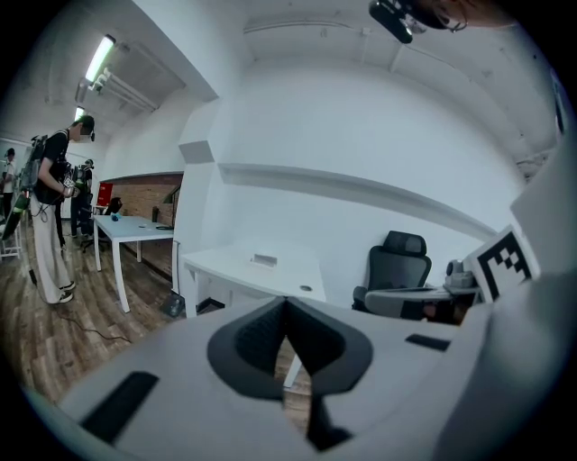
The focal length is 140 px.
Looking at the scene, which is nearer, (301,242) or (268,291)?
(268,291)

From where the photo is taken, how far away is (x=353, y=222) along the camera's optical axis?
3.545 ft

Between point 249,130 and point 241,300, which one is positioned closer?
point 249,130

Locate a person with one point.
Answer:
[50, 207]

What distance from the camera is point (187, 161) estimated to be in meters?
1.124

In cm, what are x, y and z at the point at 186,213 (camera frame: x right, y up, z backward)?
(-99.5, 15.9, -113.4)

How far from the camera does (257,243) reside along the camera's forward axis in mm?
1212

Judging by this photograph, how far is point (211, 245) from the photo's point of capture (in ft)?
4.067

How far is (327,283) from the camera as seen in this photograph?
1.122 m

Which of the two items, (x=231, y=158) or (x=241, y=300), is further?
(x=241, y=300)

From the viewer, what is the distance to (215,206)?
1202 mm

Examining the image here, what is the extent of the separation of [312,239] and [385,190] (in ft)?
2.558

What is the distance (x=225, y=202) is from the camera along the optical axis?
125.7 cm

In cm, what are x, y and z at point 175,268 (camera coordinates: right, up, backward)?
(-118.4, -40.5, -115.2)

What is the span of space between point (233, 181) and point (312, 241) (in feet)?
3.099

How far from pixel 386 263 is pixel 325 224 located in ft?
1.999

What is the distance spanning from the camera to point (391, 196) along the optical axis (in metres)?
1.020

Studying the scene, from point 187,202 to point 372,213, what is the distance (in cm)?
170.3
